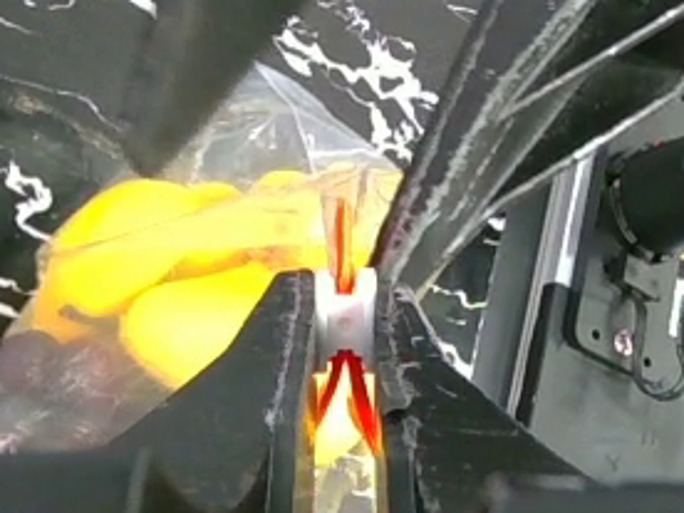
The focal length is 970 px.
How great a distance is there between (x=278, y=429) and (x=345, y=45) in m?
0.42

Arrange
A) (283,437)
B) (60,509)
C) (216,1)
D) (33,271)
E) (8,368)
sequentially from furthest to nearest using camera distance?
(33,271)
(8,368)
(216,1)
(283,437)
(60,509)

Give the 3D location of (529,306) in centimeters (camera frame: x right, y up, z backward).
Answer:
(10.2, -2.6, -52.9)

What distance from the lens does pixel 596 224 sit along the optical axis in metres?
0.55

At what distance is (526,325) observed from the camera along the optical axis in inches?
20.69

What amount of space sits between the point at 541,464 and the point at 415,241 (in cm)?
7.4

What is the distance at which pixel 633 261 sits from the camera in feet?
1.79

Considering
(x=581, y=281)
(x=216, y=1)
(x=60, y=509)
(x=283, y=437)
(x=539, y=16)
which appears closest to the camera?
(x=60, y=509)

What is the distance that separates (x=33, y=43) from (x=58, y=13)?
19mm

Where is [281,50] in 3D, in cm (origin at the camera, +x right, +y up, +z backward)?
(-3.0, 10.2, -47.5)

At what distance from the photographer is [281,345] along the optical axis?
0.11 m

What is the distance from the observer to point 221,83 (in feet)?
0.58

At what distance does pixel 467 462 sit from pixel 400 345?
0.04 meters

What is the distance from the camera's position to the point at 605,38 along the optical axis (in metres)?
0.16

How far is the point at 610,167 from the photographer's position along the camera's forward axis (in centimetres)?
56.0

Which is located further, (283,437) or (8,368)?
(8,368)

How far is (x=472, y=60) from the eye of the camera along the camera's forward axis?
5.70 inches

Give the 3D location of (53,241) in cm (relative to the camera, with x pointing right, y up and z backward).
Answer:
(-11.7, 0.6, -39.5)

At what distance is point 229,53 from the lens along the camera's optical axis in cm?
17.6

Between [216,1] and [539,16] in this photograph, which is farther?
[216,1]

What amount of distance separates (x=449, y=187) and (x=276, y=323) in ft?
0.15

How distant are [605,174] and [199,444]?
0.51 meters

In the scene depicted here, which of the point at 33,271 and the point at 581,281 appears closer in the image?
the point at 33,271
